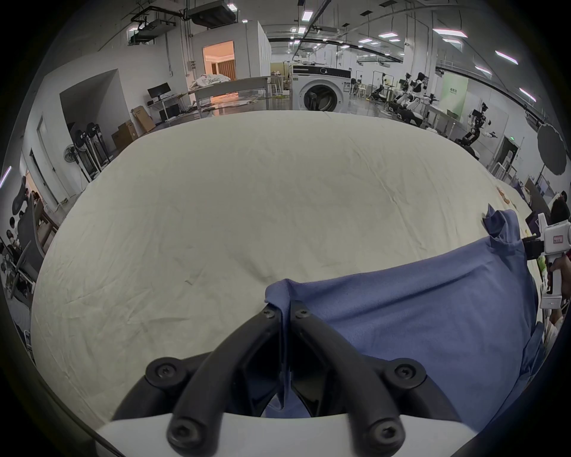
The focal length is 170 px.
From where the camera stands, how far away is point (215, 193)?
0.248m

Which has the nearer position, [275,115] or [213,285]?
[213,285]

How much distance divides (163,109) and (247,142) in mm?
5861

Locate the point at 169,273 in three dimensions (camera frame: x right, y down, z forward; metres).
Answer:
(-0.135, 0.052, 0.162)

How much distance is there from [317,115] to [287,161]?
16.37 inches

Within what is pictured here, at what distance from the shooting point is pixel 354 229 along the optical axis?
0.658 ft

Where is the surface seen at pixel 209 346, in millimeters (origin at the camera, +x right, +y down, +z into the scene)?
(-70, 106, 118)

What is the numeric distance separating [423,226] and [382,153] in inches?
9.14

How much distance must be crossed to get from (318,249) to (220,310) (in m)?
0.120

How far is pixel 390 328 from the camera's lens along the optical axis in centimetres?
10.9

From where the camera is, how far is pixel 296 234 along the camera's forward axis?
0.197 metres

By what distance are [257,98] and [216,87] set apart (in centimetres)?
401.6

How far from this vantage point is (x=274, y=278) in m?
0.163

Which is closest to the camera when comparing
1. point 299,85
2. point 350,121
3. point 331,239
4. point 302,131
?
point 331,239

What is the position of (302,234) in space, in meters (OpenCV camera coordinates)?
(0.020, 0.007, 0.196)

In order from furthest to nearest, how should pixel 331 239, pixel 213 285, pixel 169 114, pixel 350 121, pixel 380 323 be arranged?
pixel 169 114 > pixel 350 121 > pixel 331 239 > pixel 213 285 > pixel 380 323

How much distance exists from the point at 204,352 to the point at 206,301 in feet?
0.166

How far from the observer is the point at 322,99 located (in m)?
1.434

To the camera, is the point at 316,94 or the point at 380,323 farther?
the point at 316,94

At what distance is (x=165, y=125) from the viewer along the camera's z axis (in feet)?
10.819

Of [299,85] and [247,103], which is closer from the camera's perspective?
[299,85]

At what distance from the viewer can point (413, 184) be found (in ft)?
0.876

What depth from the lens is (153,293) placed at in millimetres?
144
